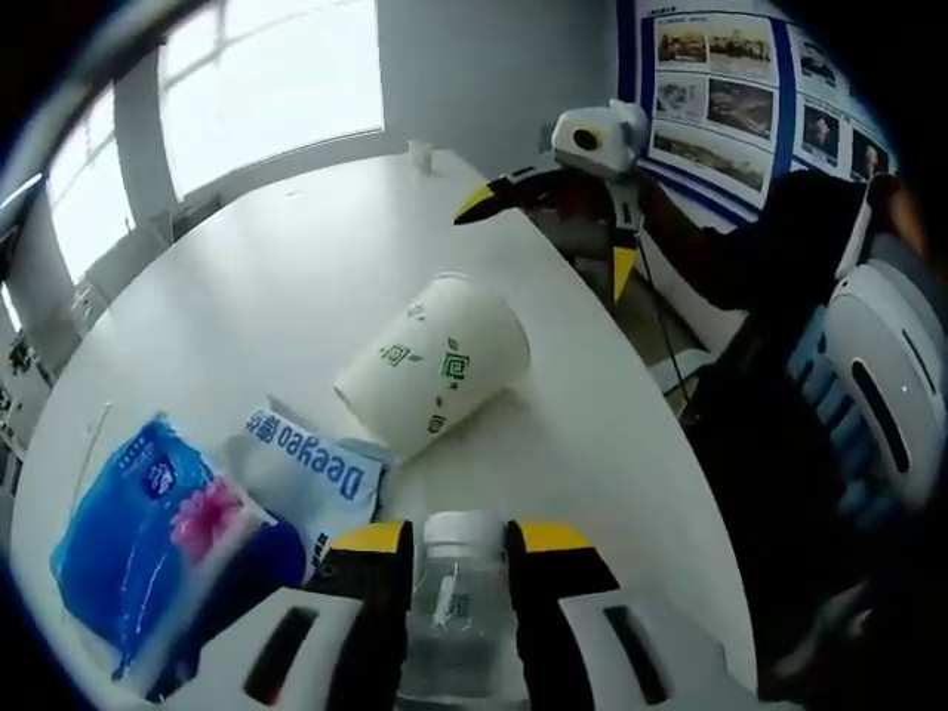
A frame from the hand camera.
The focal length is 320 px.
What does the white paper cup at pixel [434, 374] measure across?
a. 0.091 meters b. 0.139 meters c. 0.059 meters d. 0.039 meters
c
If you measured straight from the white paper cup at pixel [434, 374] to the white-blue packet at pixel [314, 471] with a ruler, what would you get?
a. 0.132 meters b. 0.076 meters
b
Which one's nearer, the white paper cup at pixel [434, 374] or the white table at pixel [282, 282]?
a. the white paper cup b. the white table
a
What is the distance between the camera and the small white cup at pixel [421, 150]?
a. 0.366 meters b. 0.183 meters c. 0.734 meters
c
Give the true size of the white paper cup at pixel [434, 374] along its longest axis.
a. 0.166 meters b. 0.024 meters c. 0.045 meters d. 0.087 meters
d
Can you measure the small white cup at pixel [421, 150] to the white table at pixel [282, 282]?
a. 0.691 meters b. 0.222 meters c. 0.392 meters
a
